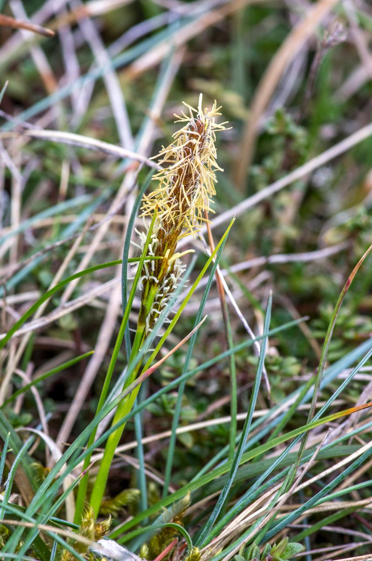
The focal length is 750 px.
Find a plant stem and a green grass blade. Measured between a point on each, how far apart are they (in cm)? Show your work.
Plant stem: pixel (122, 406), depth: about 9.1 cm
Green grass blade: pixel (243, 434), depth: about 9.1 cm
Gap in the image plane: about 1.5 cm
Depth gap = 9.1 - 9.1 = 0.0 cm
Straight-line distance = sqrt(gap in the image plane^2 + depth gap^2) = sqrt(1.5^2 + 0.0^2) = 1.5 cm
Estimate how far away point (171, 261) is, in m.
0.085
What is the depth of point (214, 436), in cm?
11.5
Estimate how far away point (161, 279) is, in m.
0.086
